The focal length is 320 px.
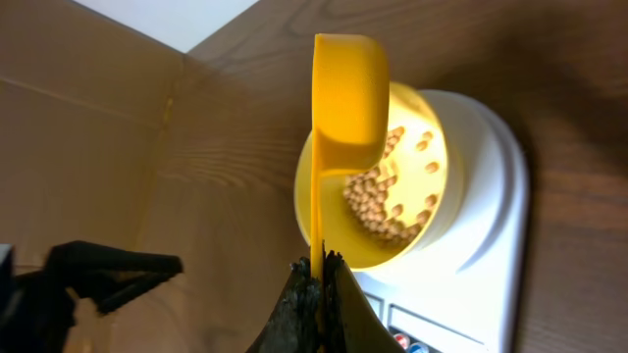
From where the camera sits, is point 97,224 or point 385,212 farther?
point 97,224

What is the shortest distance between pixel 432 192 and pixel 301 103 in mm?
250

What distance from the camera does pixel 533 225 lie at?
195 mm

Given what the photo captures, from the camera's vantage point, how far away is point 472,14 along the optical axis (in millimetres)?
259

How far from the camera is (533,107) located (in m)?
0.210

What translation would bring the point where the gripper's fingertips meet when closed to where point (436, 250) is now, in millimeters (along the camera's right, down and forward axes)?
(78, 12, 102)

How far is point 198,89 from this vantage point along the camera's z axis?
0.727 metres

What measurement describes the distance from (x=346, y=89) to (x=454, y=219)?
123 mm

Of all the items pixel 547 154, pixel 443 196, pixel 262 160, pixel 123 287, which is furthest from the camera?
pixel 262 160

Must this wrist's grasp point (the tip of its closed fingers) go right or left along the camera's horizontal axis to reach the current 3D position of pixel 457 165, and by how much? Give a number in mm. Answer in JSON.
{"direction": "right", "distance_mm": 84}

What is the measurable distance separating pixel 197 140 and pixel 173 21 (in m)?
0.311

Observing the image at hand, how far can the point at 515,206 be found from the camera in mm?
184

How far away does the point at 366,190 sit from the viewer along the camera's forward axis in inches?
9.42

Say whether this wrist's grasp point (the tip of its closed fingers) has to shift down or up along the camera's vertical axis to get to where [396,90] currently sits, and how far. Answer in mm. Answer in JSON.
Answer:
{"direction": "up", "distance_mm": 86}

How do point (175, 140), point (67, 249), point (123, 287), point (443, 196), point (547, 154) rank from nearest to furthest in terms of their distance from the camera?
1. point (443, 196)
2. point (547, 154)
3. point (67, 249)
4. point (123, 287)
5. point (175, 140)

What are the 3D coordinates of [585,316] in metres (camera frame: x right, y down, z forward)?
(0.147, 0.076, 0.169)

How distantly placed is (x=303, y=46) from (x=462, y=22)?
228 millimetres

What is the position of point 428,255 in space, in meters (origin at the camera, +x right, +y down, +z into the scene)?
(0.074, 0.051, 0.200)

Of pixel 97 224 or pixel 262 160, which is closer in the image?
pixel 262 160

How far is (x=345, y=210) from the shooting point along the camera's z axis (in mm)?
248

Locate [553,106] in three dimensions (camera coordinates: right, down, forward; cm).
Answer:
(15.5, -4.4, 20.1)

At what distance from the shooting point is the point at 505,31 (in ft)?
0.773

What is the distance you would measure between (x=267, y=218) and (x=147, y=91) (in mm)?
641

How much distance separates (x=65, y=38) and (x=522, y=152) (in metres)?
0.926

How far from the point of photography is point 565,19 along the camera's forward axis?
8.20 inches

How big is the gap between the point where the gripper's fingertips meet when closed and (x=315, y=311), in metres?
0.024
